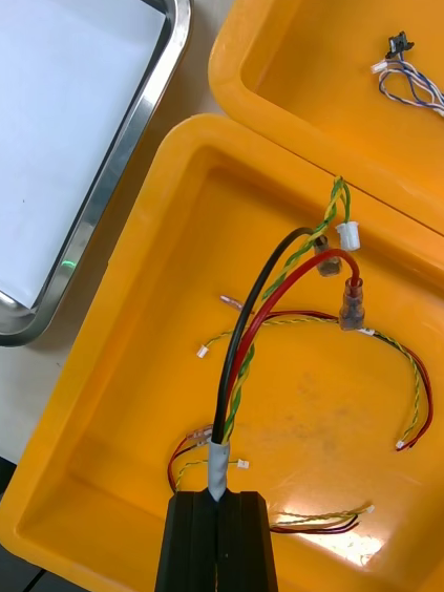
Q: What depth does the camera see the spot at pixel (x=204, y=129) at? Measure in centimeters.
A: It's about 20.2 centimeters away.
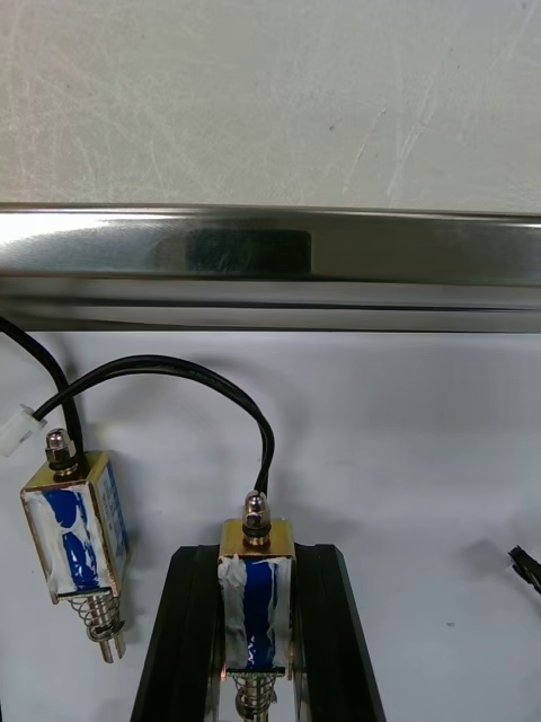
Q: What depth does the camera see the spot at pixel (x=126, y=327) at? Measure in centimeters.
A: It's about 10.2 centimeters away.
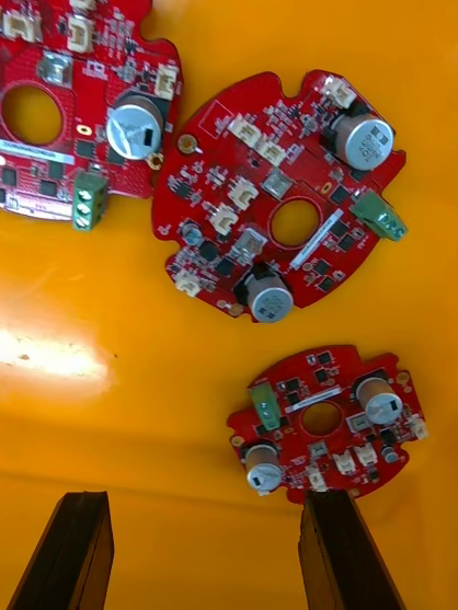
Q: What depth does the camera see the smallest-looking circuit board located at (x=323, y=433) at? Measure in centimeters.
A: It's about 21.7 centimeters away.
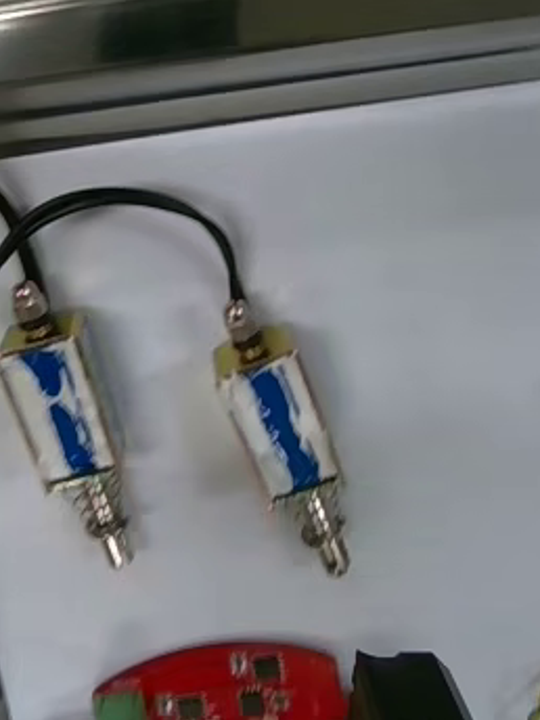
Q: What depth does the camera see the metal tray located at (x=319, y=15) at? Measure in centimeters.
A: It's about 11.3 centimeters away.
